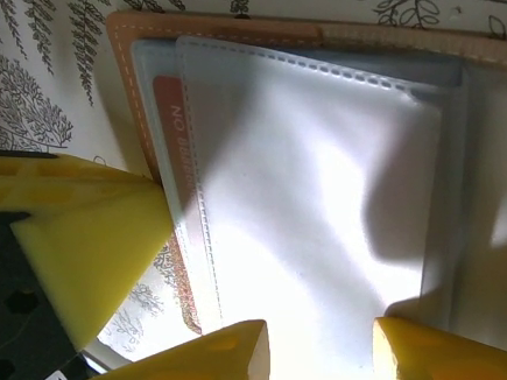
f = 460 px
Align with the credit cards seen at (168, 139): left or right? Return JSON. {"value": "left"}
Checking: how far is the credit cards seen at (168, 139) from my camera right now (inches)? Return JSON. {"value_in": 4}
